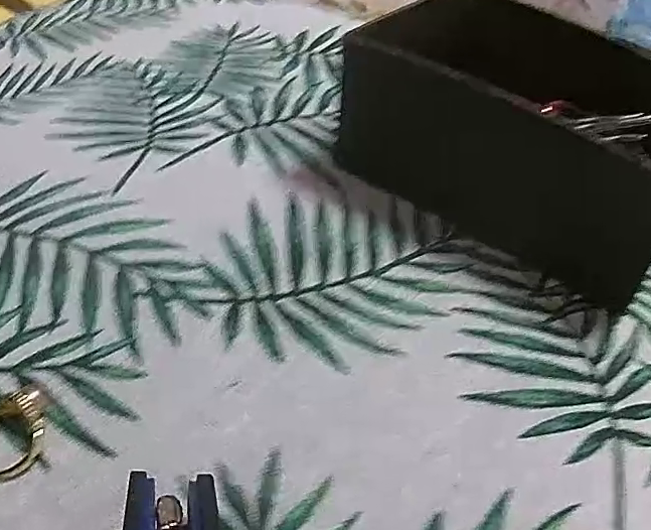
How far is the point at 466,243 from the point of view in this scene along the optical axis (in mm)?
221

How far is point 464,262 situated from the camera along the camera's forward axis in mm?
213

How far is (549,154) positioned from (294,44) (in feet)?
0.65

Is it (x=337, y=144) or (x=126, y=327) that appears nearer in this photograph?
(x=126, y=327)

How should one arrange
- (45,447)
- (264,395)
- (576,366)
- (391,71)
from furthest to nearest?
1. (391,71)
2. (576,366)
3. (264,395)
4. (45,447)

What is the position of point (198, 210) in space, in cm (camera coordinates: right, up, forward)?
(-4.5, 2.0, 22.0)

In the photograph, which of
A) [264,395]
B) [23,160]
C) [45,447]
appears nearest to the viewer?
[45,447]

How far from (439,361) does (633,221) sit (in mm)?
79

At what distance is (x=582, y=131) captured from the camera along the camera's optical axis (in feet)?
0.58

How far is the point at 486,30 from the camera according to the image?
0.29 m

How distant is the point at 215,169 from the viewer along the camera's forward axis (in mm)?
239

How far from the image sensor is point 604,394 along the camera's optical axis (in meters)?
0.18

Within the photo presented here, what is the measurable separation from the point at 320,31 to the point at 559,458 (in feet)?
0.93

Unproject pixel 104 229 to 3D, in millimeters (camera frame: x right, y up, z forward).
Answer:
(-76, 13, 207)

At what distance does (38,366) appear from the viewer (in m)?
0.16

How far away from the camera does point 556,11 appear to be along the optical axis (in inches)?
73.83

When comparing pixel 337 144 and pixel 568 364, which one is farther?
pixel 337 144

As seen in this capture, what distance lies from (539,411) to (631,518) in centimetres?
4.2

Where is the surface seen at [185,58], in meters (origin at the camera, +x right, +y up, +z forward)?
(-0.071, 0.113, 0.319)

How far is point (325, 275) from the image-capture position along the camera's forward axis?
20.0 cm

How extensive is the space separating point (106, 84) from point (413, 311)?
0.20m

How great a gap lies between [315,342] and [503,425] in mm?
59
